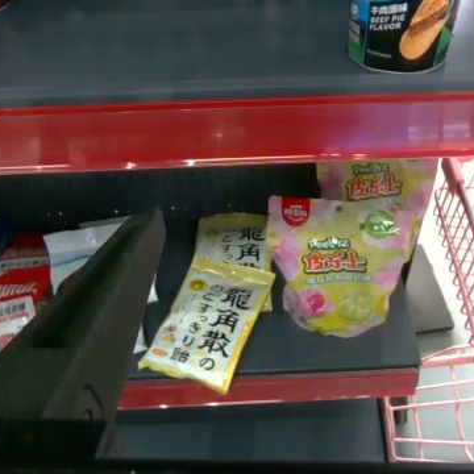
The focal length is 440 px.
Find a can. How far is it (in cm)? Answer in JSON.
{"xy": [399, 28], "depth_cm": 25.1}
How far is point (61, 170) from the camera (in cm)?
27.8
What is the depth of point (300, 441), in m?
0.889
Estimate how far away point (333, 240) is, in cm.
52.7
